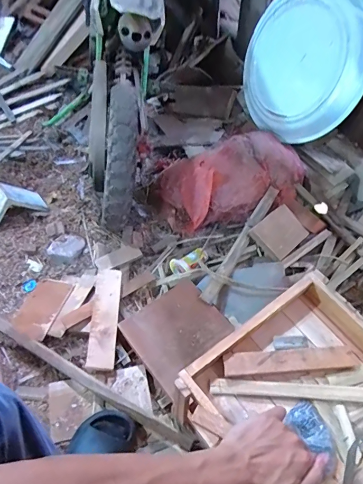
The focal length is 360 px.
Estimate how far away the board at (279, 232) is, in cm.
90.9
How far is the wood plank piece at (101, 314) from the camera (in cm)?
82.2
